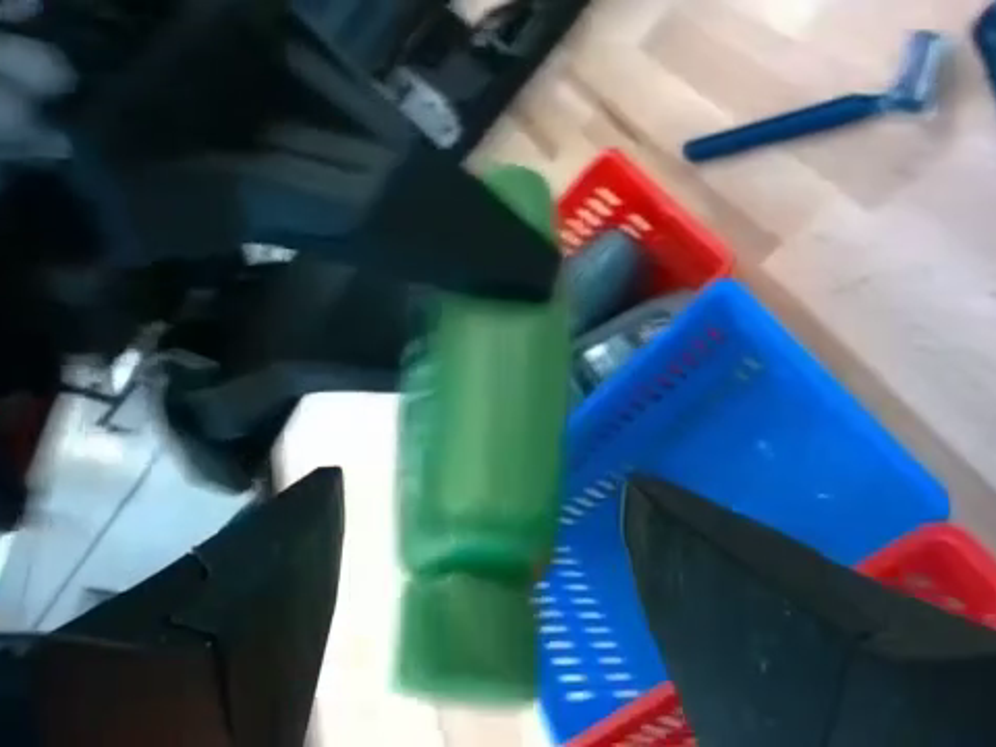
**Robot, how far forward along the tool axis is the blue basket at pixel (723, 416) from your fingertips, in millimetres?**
I'd say 166 mm.

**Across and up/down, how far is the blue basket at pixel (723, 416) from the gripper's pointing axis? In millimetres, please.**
Go 117 mm right and 56 mm down.

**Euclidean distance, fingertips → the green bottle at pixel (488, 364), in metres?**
0.02 m from the fingertips.

